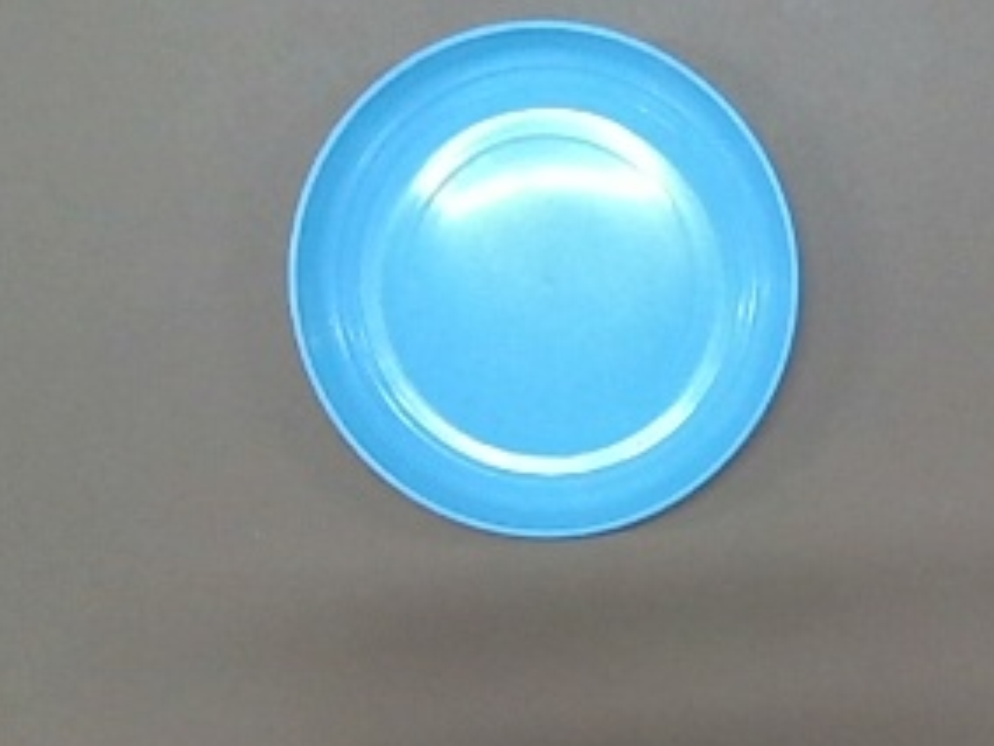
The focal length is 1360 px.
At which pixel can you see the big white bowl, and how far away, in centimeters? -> Not in the image
